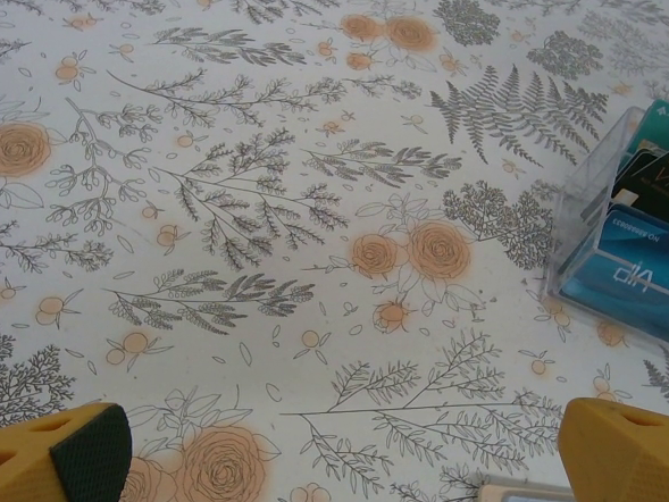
pixel (375,366) z-depth	242 mm
depth of pixel (7,325)	221 mm
excess range of pixel (558,269) relative to pixel (148,356)	47 mm
